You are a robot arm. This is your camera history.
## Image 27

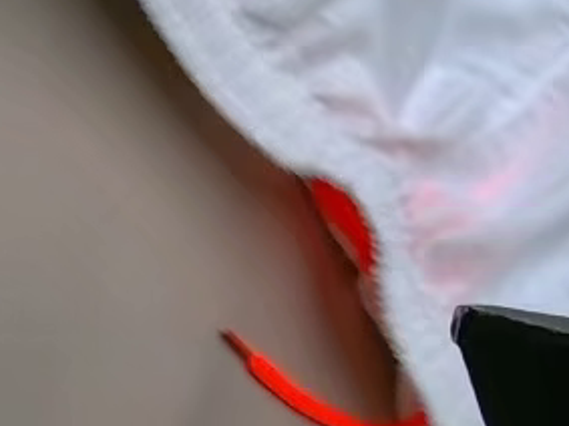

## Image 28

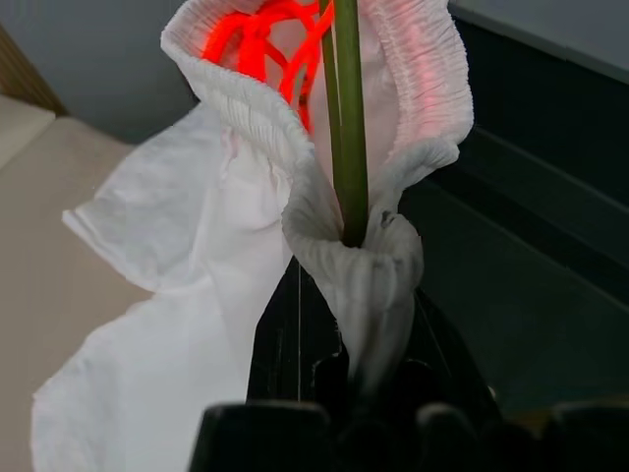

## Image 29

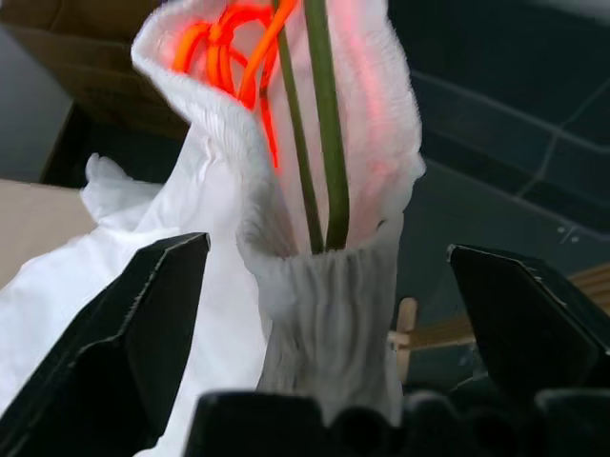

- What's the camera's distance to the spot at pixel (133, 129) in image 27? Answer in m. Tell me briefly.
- 0.184 meters, roughly.
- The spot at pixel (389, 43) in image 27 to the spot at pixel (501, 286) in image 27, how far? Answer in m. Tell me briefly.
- Approximately 0.074 meters.
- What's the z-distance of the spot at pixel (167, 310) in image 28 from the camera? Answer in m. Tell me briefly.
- Close to 0.272 meters.
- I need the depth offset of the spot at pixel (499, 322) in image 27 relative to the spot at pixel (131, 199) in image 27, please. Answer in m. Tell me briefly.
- Roughly -0.082 meters.
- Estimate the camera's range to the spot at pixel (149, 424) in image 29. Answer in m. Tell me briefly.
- Roughly 0.066 meters from the viewpoint.
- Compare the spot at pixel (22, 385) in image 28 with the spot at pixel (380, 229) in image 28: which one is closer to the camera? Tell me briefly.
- Closer: the spot at pixel (380, 229) in image 28
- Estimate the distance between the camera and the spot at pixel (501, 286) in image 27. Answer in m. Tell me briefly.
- Somewhere near 0.232 meters.
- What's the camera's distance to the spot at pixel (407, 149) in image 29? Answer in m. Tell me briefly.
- Somewhere near 0.098 meters.
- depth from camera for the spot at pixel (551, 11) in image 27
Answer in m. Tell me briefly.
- Depth: 0.289 meters.
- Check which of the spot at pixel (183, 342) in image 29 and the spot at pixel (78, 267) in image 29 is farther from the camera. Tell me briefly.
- Farther: the spot at pixel (78, 267) in image 29
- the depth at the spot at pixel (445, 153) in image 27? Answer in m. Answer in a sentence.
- I'd estimate 0.231 meters.
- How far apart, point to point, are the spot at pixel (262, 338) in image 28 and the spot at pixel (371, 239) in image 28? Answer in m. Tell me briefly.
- Just about 0.027 meters.
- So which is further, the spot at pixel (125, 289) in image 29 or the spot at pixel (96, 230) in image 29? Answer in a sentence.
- The farther one is the spot at pixel (96, 230) in image 29.
